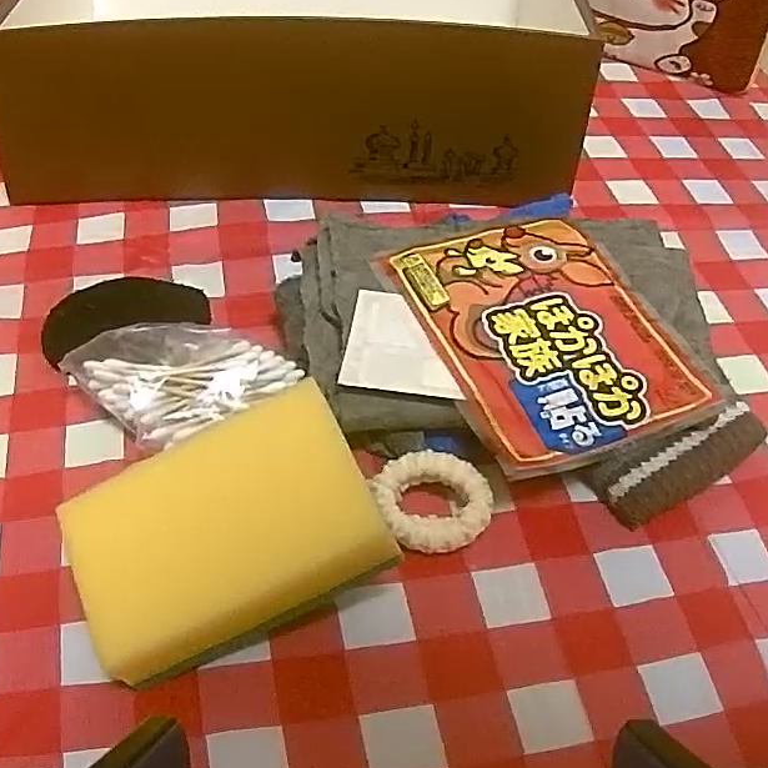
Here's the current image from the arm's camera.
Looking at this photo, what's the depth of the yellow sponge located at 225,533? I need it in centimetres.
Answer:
31.9 centimetres
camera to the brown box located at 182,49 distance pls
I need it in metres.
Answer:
0.436 metres
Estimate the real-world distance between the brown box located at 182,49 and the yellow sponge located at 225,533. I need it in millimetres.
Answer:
280 millimetres
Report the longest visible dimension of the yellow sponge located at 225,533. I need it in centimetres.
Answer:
10.9 centimetres
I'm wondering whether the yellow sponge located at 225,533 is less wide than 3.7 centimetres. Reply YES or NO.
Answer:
NO
